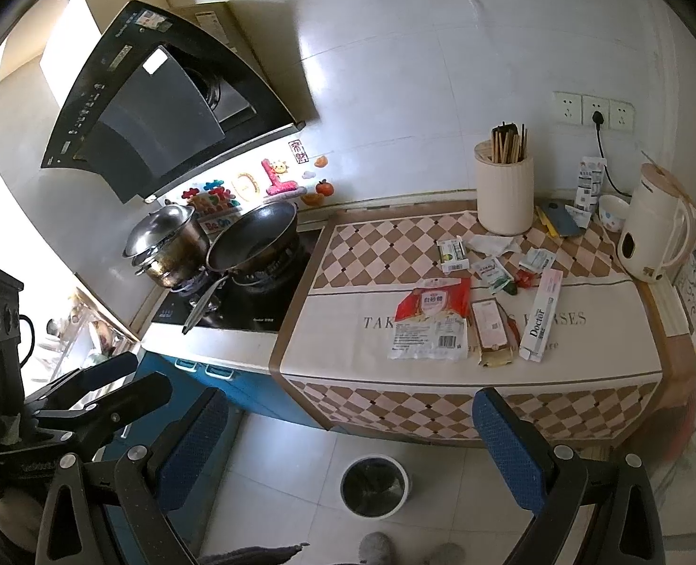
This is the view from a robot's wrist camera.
1. In this image, which is closer: point 362,139 or point 352,360? Answer in a sentence.
That would be point 352,360.
2. Compute the depth of point 141,261 in camera coordinates. (in millimeters) Answer in a sentence.
Its depth is about 790 mm.
3. Which one is deeper in the image, point 289,501 or point 294,99? Answer in a sentence.
That would be point 289,501.
